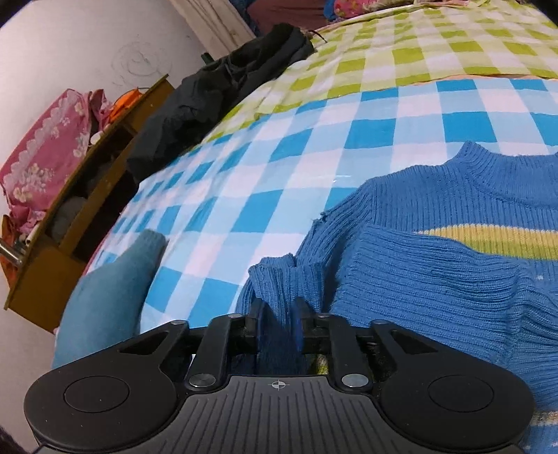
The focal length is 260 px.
- estimated depth of the spot at pixel (185, 29): 160.0 centimetres
- the spot at pixel (400, 313) / the spot at pixel (219, 228) distance: 22.7 centimetres
- farther of the spot at pixel (357, 58) and the spot at pixel (400, 313): The spot at pixel (357, 58)
- depth reading for the spot at pixel (219, 228): 30.5 centimetres
- camera range to the spot at pixel (310, 159): 28.7 centimetres
- the spot at pixel (111, 86) depth value: 127.1 centimetres
- range to the spot at pixel (71, 354): 24.5 centimetres
- est. distance the spot at pixel (71, 354) to the spot at pixel (357, 58): 68.6 centimetres
